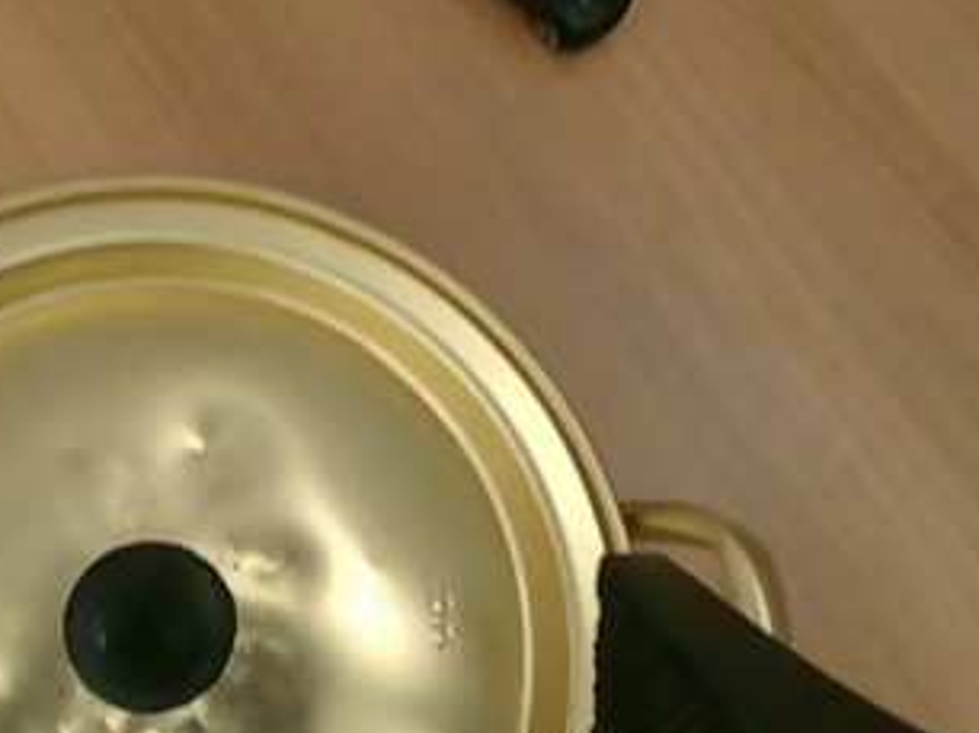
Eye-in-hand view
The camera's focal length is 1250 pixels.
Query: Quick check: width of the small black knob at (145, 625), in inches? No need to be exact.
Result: 1 in
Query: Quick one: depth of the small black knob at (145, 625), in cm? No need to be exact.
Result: 19 cm
